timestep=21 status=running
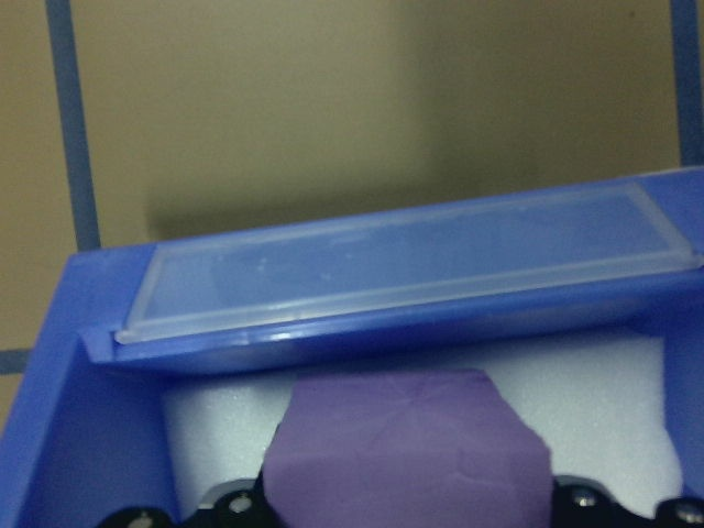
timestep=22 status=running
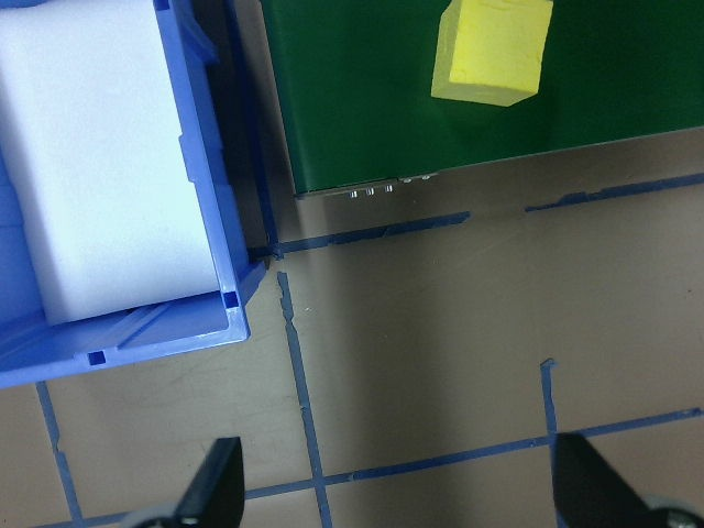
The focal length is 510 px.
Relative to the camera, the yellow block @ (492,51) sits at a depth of 328 millimeters.
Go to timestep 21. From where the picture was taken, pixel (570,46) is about 197 millimeters away.
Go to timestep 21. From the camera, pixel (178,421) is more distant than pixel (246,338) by 40 millimeters.
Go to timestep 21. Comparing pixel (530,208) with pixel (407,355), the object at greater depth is pixel (407,355).
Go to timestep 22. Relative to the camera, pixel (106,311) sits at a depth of 438 millimeters.
